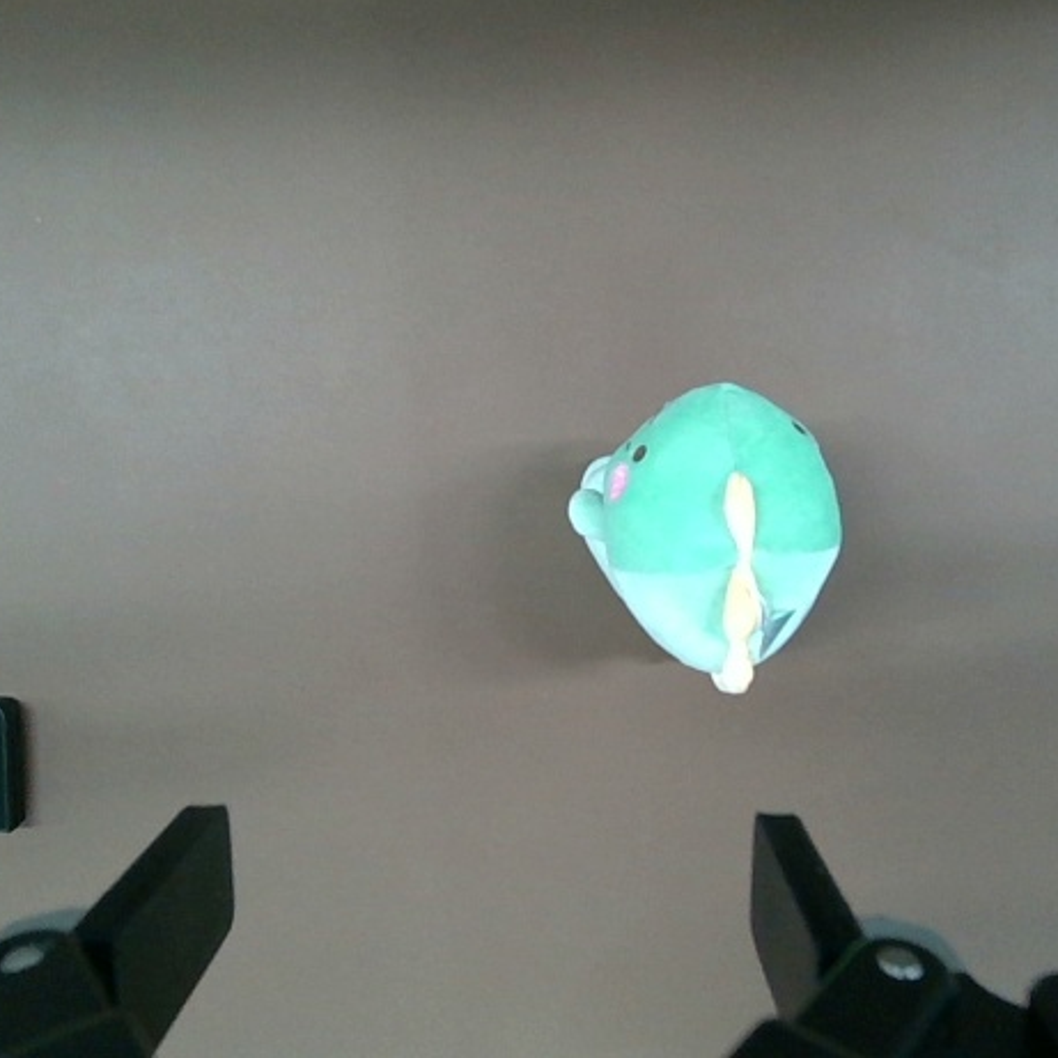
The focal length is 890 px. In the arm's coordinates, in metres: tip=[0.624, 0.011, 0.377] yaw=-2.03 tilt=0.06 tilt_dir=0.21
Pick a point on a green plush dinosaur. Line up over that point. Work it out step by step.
Green plush dinosaur: pixel (708, 519)
Where the gripper would land: (557, 563)
Offset right in the picture: about 0.067 m
Offset up in the picture: about 0.041 m
Picture right, in the arm's axes = (cos(yaw), sin(yaw)) = (cos(-2.03), sin(-2.03)) = (-0.443, -0.896)
Picture up, in the arm's axes = (-sin(yaw), cos(yaw)) = (0.896, -0.443)
Move = offset right * picture right + offset up * picture up = 0.067 * (-0.443, -0.896) + 0.041 * (0.896, -0.443) = (0.007, -0.078) m
New position = tip + move = (0.624, 0.011) + (0.007, -0.078) = (0.631, -0.067) m
Length of the move = sqrt(0.007^2 + (-0.078)^2) = 0.078 m
Lined up already (within 0.02 m)? 0.078 >= 0.02, so no
